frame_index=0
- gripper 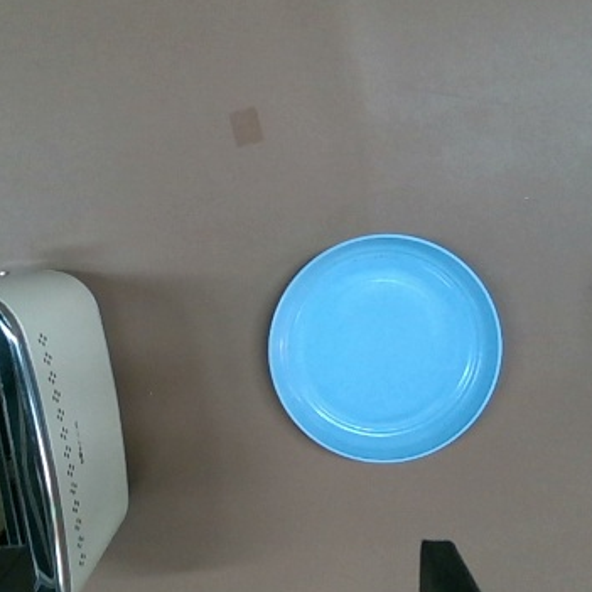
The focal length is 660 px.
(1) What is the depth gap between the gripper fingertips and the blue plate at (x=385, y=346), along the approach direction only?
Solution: 411 mm
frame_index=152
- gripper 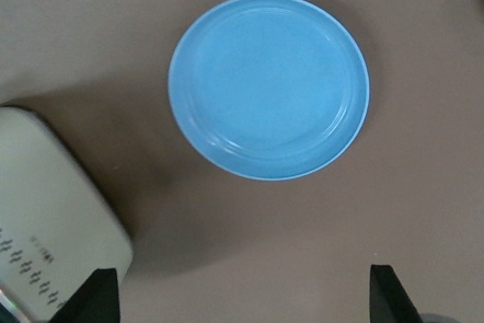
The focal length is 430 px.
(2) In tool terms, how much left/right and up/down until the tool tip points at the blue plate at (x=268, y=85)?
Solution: 5 mm to the right, 67 mm up
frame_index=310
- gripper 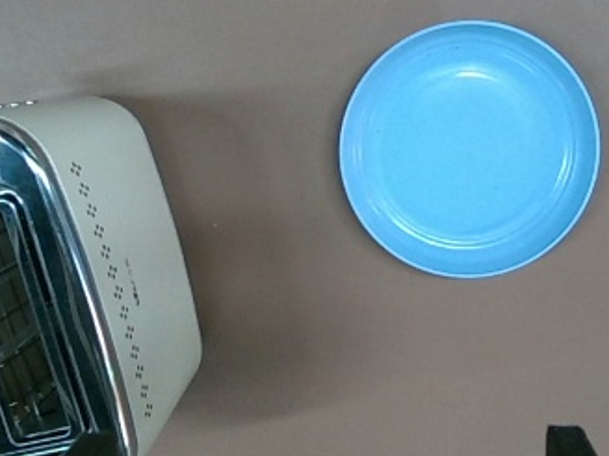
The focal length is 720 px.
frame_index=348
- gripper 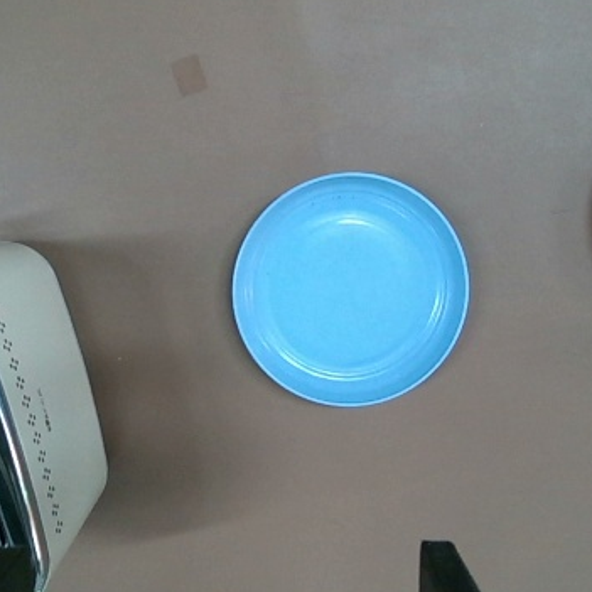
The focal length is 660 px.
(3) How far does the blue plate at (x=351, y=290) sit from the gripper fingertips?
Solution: 416 mm
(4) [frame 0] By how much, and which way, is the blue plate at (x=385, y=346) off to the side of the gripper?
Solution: 109 mm to the right
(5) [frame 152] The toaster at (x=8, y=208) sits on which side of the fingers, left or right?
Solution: left
